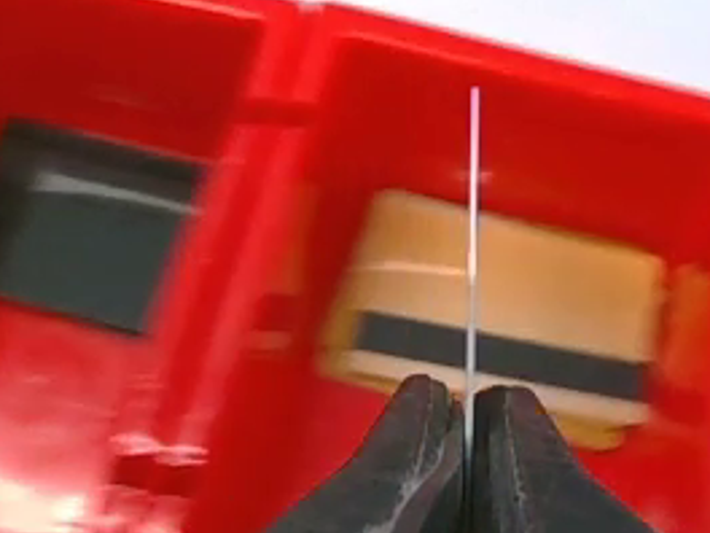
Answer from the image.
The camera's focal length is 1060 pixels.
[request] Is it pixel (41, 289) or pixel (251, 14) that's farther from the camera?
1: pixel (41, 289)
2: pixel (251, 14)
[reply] 1
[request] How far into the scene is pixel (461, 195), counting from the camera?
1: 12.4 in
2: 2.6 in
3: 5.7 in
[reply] 1
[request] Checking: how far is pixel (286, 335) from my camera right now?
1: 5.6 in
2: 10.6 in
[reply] 2
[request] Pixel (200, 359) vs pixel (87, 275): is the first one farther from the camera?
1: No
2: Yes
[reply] 1
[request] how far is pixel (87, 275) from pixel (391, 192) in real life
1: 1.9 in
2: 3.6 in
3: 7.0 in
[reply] 2
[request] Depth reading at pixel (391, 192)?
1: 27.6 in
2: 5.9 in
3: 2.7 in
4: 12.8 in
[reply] 4
